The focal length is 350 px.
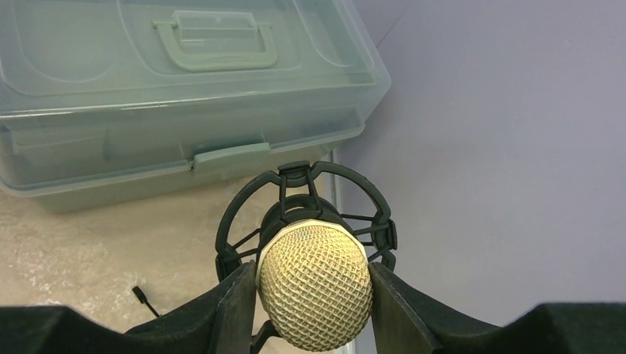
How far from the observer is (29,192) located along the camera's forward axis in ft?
1.045

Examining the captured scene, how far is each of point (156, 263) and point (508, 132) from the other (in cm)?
43.4

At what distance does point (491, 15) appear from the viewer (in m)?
0.378

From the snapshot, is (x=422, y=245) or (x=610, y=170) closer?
(x=610, y=170)

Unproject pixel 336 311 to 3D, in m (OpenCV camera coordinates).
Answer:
(0.008, 0.048, 0.120)

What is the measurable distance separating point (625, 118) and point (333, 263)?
0.878 ft

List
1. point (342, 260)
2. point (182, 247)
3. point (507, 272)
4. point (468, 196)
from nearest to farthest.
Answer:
1. point (342, 260)
2. point (507, 272)
3. point (468, 196)
4. point (182, 247)

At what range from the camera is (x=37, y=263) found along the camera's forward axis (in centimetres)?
38.8

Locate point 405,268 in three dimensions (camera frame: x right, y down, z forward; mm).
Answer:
(122, 121, 451)

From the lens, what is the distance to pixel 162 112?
12.16 inches

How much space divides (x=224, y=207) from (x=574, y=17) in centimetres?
44.9

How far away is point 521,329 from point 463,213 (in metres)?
0.366

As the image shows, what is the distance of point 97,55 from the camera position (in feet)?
0.957

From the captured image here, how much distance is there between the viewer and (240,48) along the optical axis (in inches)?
14.06

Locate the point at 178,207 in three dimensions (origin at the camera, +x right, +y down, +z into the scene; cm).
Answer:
(-18.5, 4.2, 47.5)

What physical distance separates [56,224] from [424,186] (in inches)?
17.86

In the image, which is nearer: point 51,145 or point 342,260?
point 342,260

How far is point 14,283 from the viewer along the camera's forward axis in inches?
14.67

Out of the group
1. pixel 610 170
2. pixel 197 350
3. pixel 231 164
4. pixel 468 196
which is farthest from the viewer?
pixel 231 164

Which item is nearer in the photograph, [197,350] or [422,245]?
[197,350]

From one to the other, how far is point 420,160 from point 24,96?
0.410 meters

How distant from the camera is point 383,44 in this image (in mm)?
588

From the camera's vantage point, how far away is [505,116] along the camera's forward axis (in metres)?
0.343
